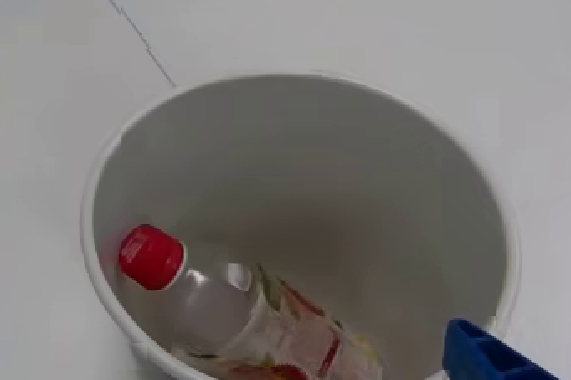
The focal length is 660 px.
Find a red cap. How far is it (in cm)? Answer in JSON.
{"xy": [151, 258], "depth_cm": 36.7}
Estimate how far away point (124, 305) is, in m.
0.36
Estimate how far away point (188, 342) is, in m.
0.38
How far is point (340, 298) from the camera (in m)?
0.47
